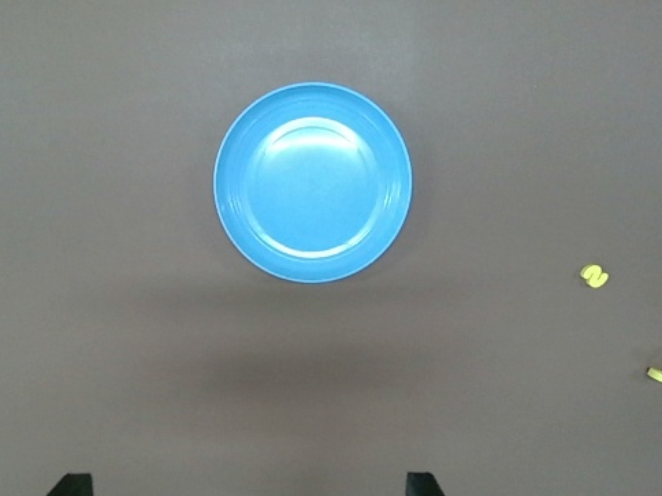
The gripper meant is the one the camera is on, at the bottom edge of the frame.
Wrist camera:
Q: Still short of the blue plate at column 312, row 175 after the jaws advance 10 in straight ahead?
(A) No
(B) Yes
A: (B)
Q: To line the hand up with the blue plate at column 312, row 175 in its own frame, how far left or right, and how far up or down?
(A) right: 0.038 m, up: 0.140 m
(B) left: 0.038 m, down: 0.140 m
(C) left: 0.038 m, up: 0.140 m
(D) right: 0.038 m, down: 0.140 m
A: (A)
